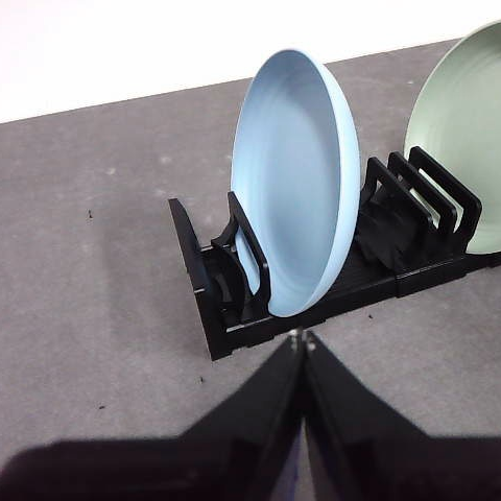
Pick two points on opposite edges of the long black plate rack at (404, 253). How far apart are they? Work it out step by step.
Real size ≈ 13.2 cm
Edge pixels: (391, 154), (428, 287)
Size in the image = √((428 − 391)² + (287 − 154)²) = 138 px
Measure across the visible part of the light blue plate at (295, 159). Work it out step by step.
Real size ≈ 18.9 cm
Edge pixels: (295, 50), (295, 314)
Size in the image = 314 − 50 = 264 px
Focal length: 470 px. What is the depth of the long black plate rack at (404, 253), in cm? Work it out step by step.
Depth = focal length × real size ÷ size in the image = 470 × 13.2 ÷ 138 = 45.0 cm
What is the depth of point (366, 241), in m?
0.446
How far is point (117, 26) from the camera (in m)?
0.664
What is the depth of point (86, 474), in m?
0.053
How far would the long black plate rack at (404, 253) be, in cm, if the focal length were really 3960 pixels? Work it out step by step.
Depth = focal length × real size ÷ size in the image = 3960 × 13.2 ÷ 138 = 378.8 cm
